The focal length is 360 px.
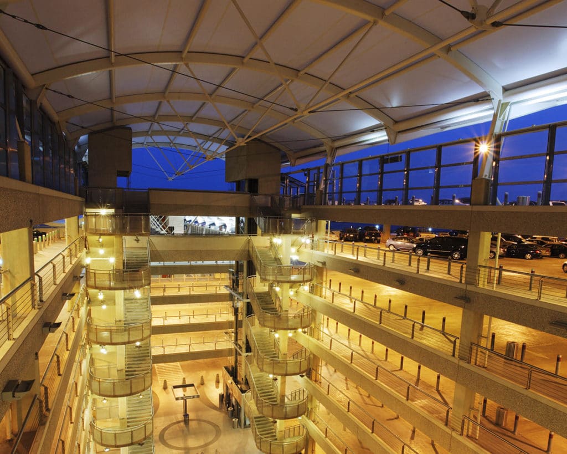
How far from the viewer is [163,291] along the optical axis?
23.2 meters

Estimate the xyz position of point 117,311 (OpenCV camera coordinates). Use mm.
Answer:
(-6771, 3437, 14516)

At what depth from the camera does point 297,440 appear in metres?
14.0

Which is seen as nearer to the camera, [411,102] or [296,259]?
[411,102]

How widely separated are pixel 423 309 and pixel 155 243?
43.4 feet

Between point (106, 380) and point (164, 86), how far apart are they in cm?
1114

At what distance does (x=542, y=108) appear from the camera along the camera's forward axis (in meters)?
10.5

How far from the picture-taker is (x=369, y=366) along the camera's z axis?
13.2 metres

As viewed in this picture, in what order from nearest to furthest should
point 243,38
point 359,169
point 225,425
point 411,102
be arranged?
point 243,38, point 411,102, point 359,169, point 225,425

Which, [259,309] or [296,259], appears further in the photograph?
[296,259]

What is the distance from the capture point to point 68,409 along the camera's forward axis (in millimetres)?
9539

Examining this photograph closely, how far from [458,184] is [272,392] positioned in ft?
36.3

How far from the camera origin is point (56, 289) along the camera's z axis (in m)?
8.18

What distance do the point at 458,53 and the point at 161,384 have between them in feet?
75.4

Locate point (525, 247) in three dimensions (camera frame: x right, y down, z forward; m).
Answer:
(14.03, 1.19, 20.64)

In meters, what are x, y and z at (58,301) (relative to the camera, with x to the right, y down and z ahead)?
(-5.43, 1.81, 8.59)

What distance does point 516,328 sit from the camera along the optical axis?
15094mm

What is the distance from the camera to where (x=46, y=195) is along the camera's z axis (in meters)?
8.10

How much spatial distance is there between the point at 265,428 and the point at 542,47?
16.3 m

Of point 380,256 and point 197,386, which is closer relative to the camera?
point 380,256

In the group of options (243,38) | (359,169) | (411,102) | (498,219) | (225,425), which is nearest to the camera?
(498,219)

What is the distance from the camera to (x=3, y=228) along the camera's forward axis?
17.0 ft

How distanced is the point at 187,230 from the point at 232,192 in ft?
37.3
